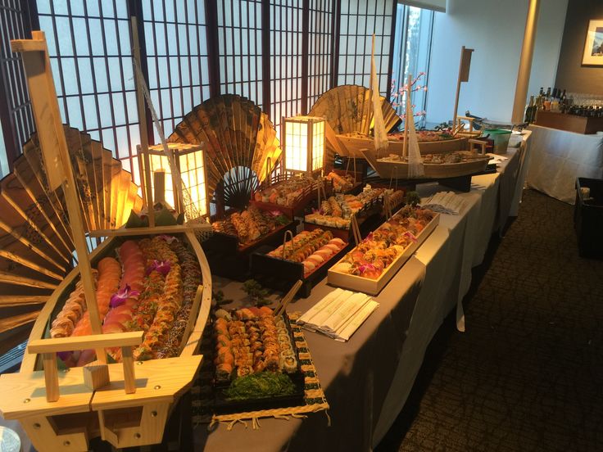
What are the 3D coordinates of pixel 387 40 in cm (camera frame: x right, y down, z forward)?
(128, -274, 667)

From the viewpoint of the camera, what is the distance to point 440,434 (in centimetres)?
249

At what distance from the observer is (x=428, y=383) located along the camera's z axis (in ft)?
9.50

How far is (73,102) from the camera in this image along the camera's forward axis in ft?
9.87

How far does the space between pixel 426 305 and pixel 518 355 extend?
0.97 metres

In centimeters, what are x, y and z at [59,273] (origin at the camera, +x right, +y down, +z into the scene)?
(-104, 20, 195)

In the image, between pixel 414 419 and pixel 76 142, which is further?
pixel 414 419

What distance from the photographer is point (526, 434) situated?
2510 millimetres

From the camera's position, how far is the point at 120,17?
10.4ft

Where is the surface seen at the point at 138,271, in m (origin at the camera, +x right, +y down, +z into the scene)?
(-0.65, 0.18, 1.81)

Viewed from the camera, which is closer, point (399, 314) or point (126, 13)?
point (399, 314)

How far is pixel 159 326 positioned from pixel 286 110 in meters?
4.24

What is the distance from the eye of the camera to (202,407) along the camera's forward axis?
1.41m

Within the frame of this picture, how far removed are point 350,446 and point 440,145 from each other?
3.07 meters

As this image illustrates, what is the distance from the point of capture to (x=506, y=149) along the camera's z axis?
17.2ft

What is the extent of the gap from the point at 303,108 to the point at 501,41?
561 cm

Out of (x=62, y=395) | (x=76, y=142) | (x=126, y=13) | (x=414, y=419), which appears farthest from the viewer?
(x=126, y=13)

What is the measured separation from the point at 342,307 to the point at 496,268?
311 centimetres

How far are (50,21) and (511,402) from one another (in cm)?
364

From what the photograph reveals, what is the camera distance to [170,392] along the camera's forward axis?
102 centimetres

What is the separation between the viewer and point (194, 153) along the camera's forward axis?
2.45 m

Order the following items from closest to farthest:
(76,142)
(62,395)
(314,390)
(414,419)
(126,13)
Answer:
(62,395)
(314,390)
(76,142)
(414,419)
(126,13)

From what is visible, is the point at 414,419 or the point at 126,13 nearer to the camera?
the point at 414,419
